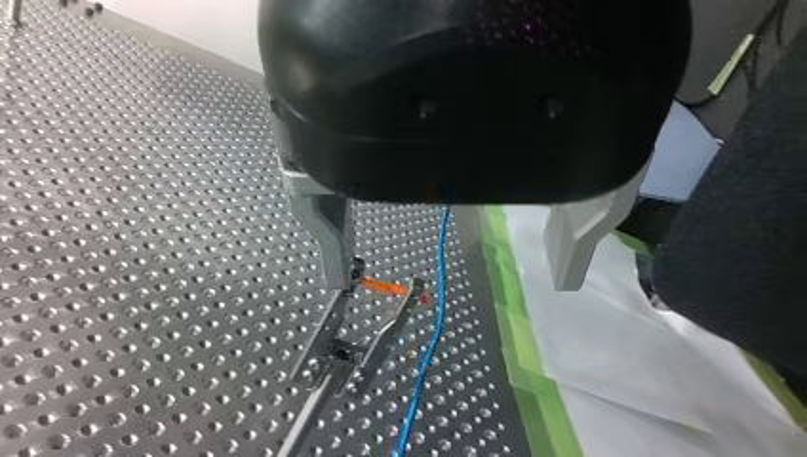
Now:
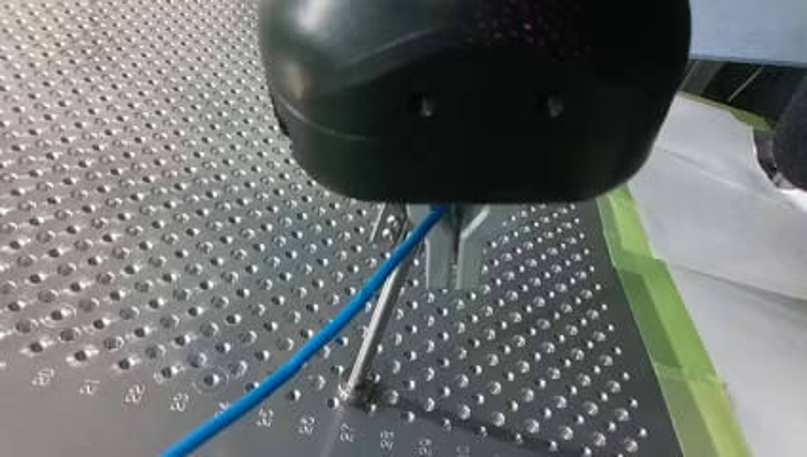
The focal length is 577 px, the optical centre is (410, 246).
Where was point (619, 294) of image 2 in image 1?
[514, 413]
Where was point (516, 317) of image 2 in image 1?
[419, 437]
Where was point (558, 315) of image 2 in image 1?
[458, 435]
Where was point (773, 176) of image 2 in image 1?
[651, 296]
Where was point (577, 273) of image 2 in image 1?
[478, 390]
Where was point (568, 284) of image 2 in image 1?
[469, 402]
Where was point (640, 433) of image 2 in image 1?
out of view
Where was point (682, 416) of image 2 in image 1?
out of view
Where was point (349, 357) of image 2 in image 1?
out of view
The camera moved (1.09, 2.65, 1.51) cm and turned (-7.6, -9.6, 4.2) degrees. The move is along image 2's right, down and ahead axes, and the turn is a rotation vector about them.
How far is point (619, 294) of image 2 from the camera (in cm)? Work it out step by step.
Match in image 1: (514, 413)
Lens distortion: small
Without the rotation = (514, 413) rotated by (7.6, 9.6, -4.2) degrees = (623, 327)
Parallax in y = 327 - 294 = 33 px
Pixels from centre = 327 - 246 = 81 px
Depth = (focal length × move down - pixels from centre × move ahead) / parallax = (577 × 2.65 - 81 × 1.51) / 33 = (1529.05 - 122.31) / 33 = 1406.74 / 33 = 42.6 cm
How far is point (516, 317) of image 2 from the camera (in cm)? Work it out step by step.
Match in image 1: (419, 437)
Lens distortion: small
Without the rotation = (419, 437) rotated by (7.6, 9.6, -4.2) degrees = (526, 353)
Parallax in y = 353 - 317 = 36 px
Pixels from centre = 353 - 246 = 107 px
Depth = (focal length × move down - pixels from centre × move ahead) / parallax = (577 × 2.65 - 107 × 1.51) / 36 = (1529.05 - 161.57) / 36 = 1367.48 / 36 = 38.0 cm
